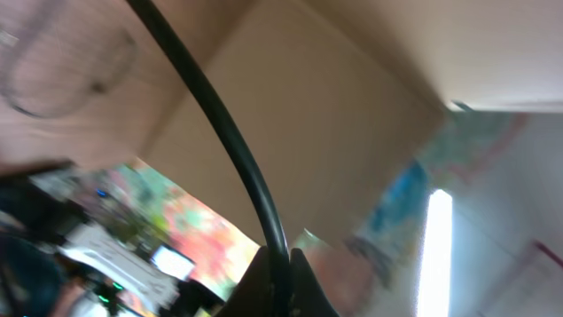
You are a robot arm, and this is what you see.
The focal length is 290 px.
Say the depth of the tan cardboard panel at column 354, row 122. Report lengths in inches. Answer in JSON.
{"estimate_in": 38.9}
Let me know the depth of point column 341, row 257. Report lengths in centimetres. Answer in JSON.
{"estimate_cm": 269.2}
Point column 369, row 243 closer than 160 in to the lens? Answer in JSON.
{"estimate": true}
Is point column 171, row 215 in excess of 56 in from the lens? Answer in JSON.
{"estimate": true}
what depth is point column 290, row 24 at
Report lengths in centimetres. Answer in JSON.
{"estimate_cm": 94.5}
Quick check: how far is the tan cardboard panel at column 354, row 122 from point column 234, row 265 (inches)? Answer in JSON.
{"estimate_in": 100.1}
